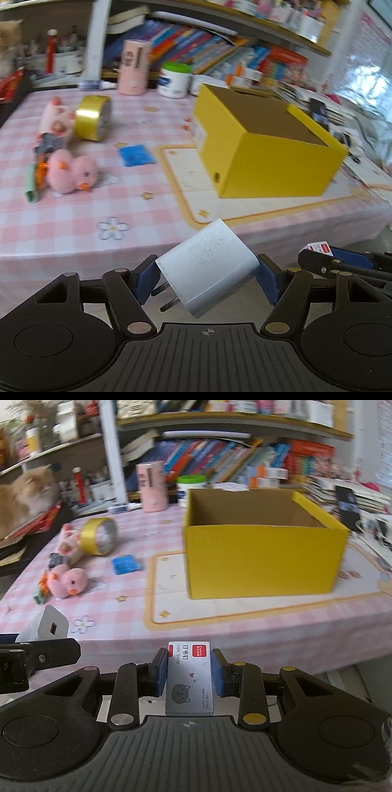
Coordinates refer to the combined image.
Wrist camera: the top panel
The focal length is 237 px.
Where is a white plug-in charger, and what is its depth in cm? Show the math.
Pixel: (208, 267)
Opposite edges: (190, 238), (229, 295)
Apparent size = √((229 - 190)² + (295 - 238)²) = 69 px
Actual size ≈ 3.8 cm
Depth = focal length · actual size / apparent size = 237 · 3.8 / 69 = 13.1 cm
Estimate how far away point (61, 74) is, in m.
0.64
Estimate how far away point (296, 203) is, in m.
0.42
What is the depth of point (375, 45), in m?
1.10
